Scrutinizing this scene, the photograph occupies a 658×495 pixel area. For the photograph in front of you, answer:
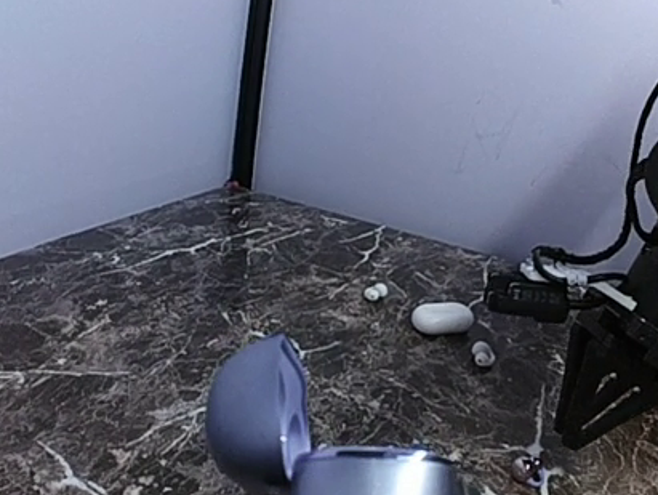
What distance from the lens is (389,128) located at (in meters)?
0.886

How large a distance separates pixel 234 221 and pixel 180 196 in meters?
0.166

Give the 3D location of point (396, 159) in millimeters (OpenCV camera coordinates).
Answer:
(111, -145, 894)

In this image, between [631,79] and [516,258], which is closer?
[631,79]

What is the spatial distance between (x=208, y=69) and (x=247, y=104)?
119mm

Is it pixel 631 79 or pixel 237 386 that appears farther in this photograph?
pixel 631 79

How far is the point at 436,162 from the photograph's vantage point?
863mm

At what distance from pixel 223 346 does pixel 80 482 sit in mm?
199

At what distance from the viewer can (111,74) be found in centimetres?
69.5

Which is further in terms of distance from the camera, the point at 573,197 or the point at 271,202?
the point at 271,202

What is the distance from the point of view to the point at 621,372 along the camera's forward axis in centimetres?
30.7

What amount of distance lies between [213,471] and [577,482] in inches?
10.15

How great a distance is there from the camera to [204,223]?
0.765 metres

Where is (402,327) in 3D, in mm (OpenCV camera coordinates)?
(75, 82, 553)

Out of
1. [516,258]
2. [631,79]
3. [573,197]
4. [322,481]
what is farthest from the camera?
[516,258]

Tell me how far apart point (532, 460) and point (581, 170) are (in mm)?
524

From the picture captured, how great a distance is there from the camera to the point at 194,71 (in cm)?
84.7

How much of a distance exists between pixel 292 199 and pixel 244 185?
0.099 meters

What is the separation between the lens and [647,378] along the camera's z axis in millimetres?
301

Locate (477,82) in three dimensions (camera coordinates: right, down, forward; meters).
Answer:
(0.227, -0.253, 0.795)

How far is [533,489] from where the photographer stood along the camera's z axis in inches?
13.53

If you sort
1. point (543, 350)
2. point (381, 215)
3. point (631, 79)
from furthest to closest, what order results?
point (381, 215), point (631, 79), point (543, 350)

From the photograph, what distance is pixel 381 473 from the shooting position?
76mm
